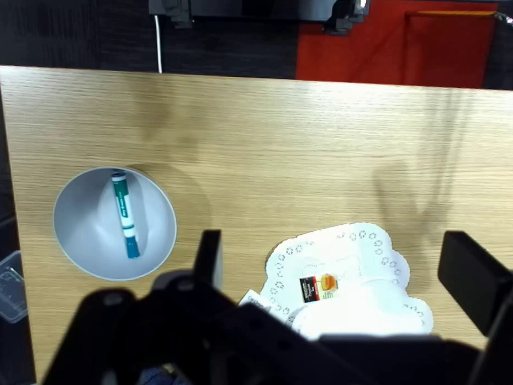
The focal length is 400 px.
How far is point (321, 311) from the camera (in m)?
0.683
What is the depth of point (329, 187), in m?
0.634
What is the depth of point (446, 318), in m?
0.708
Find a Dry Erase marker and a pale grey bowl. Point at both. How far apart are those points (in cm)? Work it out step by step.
Dry Erase marker: at (119, 175), depth ~ 58.5 cm
Pale grey bowl: at (87, 221), depth ~ 61.7 cm
Gap across the image ~ 9.0 cm
Depth gap = 61.7 - 58.5 = 3.2 cm
Total distance = sqrt(gap across the image**2 + depth gap**2) = sqrt(9.0**2 + 3.2**2) = 9.6 cm
